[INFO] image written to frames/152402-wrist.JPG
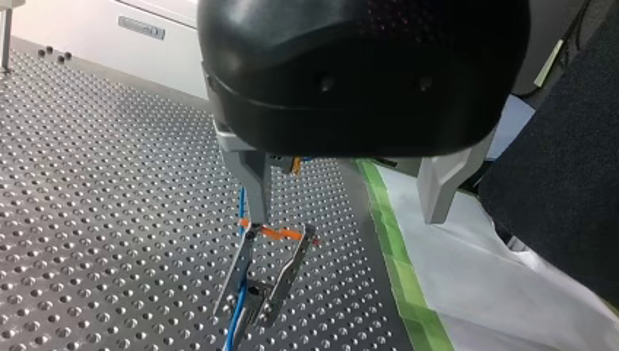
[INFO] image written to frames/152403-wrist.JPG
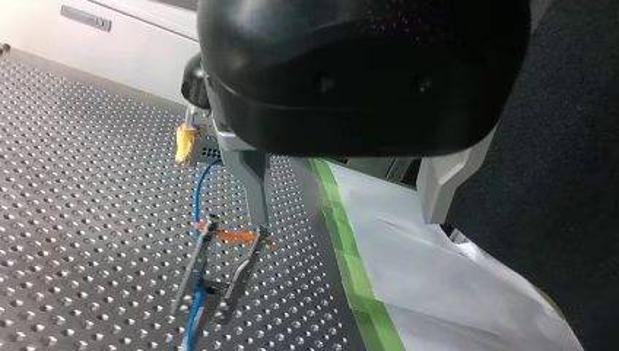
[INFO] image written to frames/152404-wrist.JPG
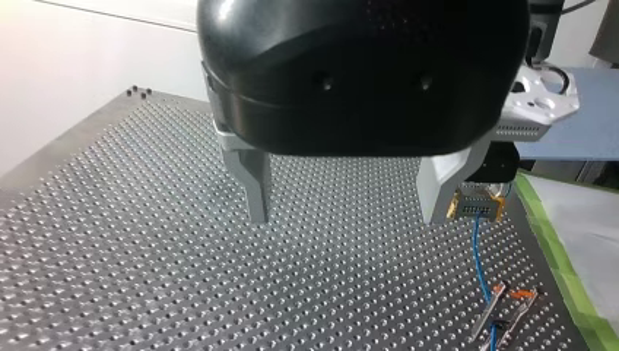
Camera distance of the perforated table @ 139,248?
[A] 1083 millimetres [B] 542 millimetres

B

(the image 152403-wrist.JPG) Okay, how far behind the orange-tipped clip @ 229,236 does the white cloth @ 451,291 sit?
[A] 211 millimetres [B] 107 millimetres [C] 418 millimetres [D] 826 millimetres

C

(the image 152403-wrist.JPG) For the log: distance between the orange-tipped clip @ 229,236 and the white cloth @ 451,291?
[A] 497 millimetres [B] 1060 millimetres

A

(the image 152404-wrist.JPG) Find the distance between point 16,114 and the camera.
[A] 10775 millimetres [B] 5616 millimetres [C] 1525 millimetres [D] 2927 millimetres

C

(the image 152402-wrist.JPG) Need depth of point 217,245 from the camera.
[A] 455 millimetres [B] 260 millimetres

A

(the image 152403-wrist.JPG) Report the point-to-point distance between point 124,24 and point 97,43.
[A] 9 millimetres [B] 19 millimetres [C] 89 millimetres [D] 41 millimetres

C

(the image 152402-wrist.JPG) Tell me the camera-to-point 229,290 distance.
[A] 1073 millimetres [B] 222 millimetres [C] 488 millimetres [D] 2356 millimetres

B

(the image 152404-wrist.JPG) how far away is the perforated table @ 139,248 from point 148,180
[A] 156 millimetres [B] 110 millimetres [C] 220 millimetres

A

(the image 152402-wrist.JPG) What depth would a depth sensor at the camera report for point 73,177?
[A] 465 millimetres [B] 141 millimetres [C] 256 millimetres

A

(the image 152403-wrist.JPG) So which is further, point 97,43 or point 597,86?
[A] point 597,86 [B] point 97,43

B

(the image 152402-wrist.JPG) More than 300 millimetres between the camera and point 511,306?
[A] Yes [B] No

A

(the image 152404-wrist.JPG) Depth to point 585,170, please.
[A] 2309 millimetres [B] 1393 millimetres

B

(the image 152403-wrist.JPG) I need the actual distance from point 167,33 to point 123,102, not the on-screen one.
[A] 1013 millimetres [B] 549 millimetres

B

